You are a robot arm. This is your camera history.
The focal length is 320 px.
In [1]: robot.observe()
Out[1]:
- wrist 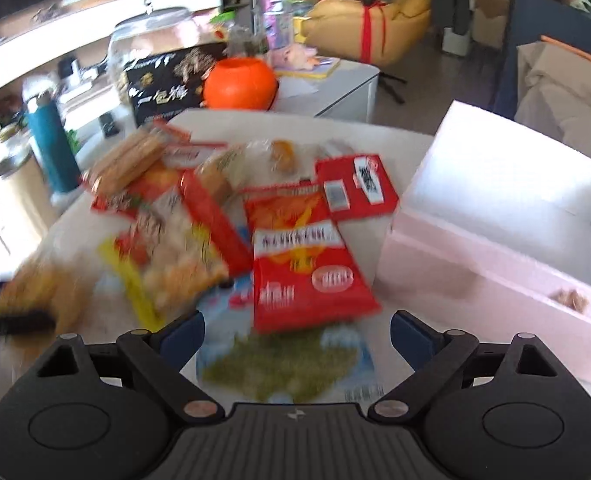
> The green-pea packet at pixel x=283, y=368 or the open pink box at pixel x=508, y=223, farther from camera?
The open pink box.
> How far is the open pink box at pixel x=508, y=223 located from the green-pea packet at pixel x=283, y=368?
Approximately 21.9 centimeters.
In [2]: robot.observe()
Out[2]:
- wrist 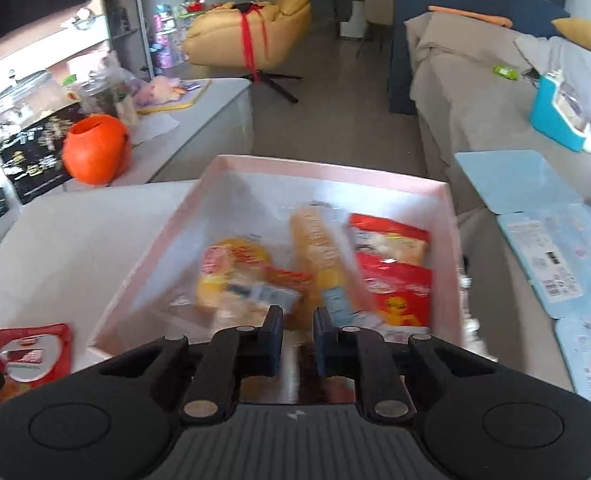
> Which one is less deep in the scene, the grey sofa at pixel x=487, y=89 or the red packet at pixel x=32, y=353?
The red packet.
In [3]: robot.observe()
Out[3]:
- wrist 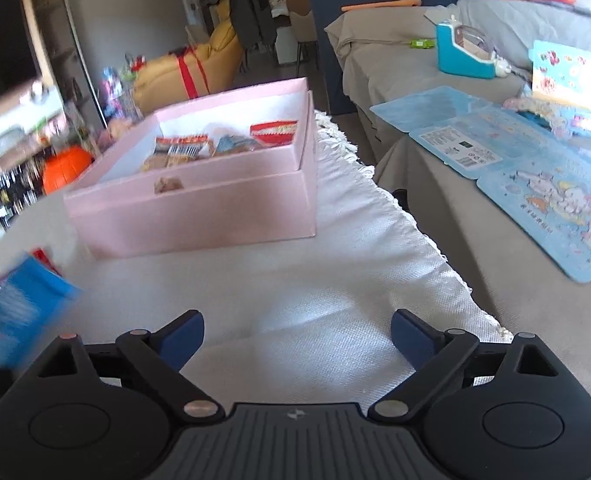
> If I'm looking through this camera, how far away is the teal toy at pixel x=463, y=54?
Approximately 69.2 centimeters.
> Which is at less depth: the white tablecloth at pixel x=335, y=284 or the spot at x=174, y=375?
The spot at x=174, y=375.
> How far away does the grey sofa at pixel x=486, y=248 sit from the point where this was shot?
Approximately 28.7 centimeters.
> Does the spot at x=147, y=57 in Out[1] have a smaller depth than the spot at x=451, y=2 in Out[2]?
Yes.
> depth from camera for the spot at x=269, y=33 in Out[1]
Approximately 262.1 centimeters.
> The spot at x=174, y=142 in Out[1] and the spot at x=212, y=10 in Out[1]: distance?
Approximately 228.5 centimeters.
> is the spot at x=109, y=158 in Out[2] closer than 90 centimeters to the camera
Yes.
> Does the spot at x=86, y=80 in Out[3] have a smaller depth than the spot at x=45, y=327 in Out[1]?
No.
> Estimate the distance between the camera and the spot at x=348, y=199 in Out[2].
Approximately 27.0 centimeters.
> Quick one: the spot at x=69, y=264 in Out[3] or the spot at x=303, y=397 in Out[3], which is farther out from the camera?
The spot at x=69, y=264 in Out[3].
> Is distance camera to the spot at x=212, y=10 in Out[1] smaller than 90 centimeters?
No.
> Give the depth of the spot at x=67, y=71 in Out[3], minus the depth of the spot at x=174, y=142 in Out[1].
167.8 centimeters.
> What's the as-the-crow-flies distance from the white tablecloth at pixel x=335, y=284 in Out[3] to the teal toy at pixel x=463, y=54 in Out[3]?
Approximately 86.1 centimeters.
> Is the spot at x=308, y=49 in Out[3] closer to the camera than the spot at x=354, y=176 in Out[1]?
No.
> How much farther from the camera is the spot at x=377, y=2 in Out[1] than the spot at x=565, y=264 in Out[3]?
112.1 centimeters.
